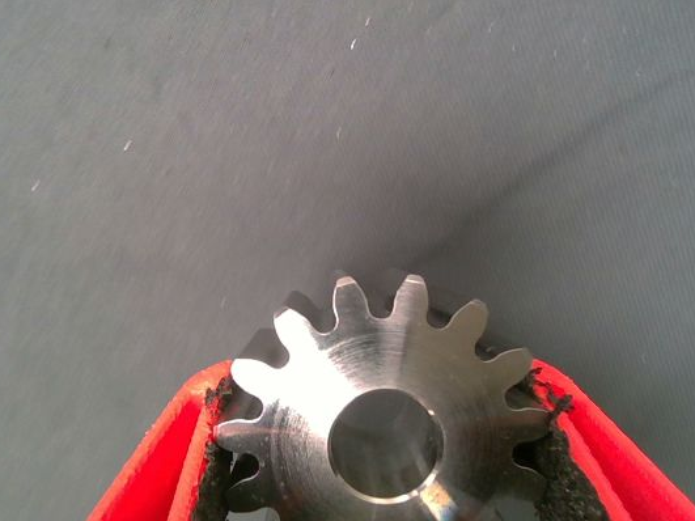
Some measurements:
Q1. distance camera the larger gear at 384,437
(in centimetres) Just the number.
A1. 7.7

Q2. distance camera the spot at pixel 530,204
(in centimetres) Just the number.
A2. 14.0

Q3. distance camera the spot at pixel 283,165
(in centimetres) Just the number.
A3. 14.0

